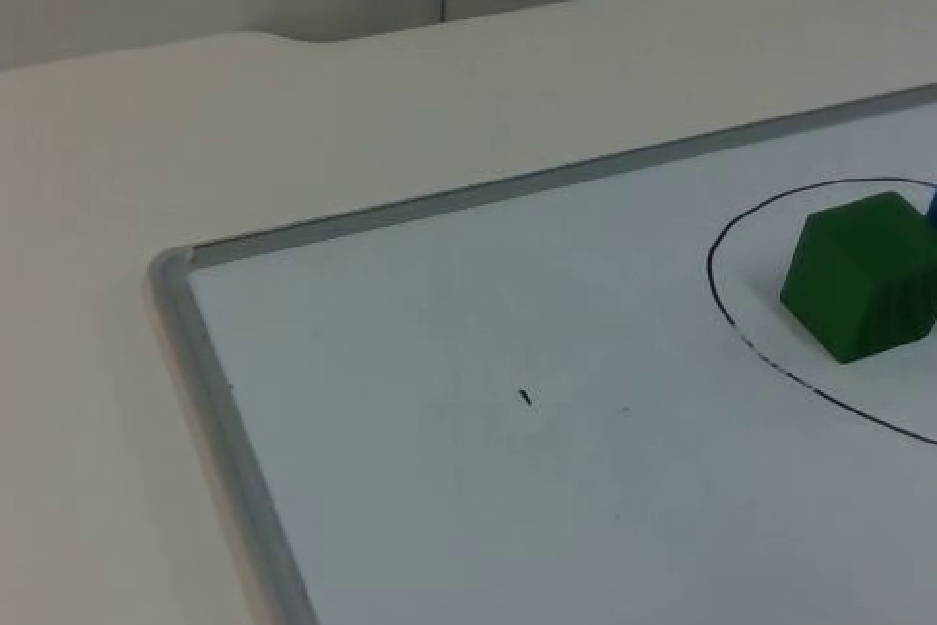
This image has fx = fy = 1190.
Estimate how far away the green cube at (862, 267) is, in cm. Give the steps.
Physical size ≈ 7.7 cm
Edges: (810, 215), (927, 332)
Apparent size = sqrt((927 - 810)^2 + (332 - 215)^2) = 165 px
Depth = focal length * physical size / apparent size = 1190 * 7.7 / 165 = 55.5 cm
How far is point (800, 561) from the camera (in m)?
0.47
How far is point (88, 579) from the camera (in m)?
0.46
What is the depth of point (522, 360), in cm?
54.1
